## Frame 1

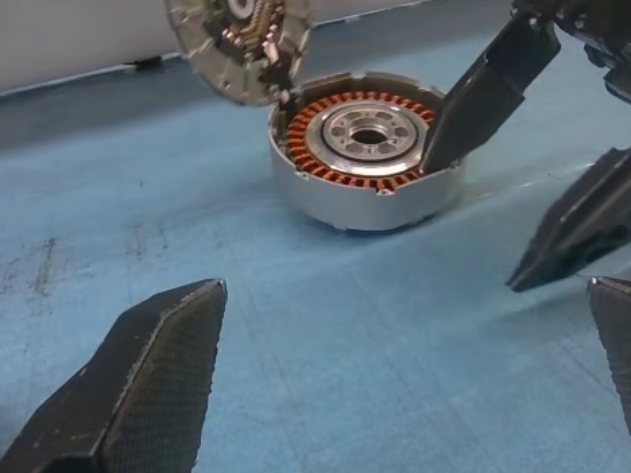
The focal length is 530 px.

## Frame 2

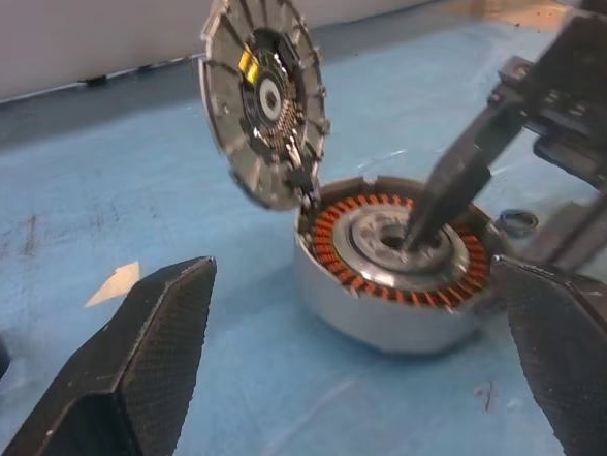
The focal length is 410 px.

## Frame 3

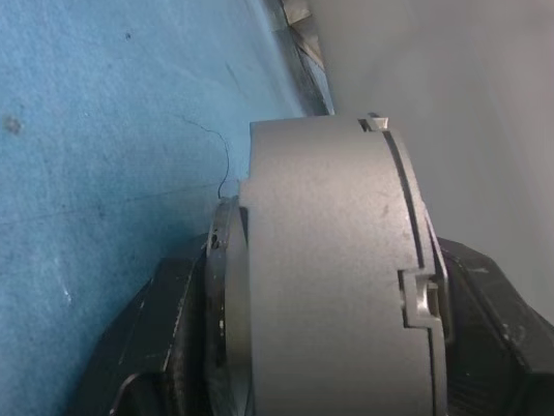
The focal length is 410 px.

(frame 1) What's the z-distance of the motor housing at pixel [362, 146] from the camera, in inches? 10 in
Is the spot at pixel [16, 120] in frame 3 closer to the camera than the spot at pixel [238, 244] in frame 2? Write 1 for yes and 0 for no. 1
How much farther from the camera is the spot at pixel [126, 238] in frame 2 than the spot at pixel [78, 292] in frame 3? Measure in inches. 8 in
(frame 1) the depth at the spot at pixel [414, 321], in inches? 7 in
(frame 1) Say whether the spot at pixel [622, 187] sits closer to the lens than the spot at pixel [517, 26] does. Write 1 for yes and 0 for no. 1
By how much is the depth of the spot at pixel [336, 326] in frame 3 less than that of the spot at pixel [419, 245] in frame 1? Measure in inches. 7 in
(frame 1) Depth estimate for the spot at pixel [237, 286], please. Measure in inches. 9 in
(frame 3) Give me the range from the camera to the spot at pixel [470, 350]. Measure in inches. 3 in
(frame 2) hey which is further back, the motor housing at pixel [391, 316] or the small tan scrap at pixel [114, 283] the small tan scrap
